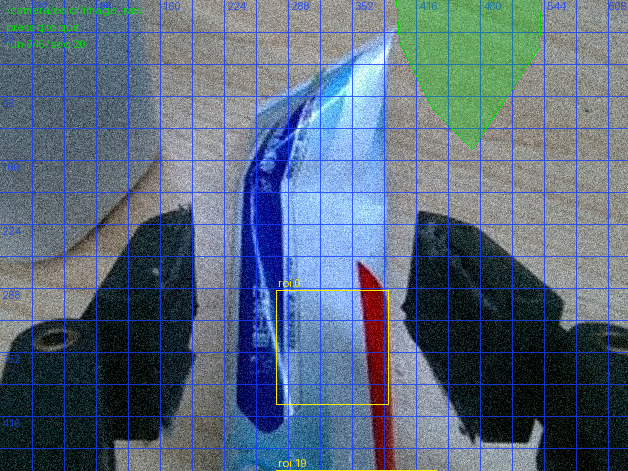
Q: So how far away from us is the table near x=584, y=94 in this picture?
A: About 214 millimetres
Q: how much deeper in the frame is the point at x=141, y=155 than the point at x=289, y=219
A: About 25 millimetres
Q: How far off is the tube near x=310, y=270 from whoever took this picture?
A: About 128 millimetres
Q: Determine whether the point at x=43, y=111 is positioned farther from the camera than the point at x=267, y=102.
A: No
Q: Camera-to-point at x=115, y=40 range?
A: About 119 millimetres
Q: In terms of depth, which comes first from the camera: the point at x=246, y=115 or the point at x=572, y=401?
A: The point at x=572, y=401
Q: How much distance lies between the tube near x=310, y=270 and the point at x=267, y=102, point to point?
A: About 82 millimetres
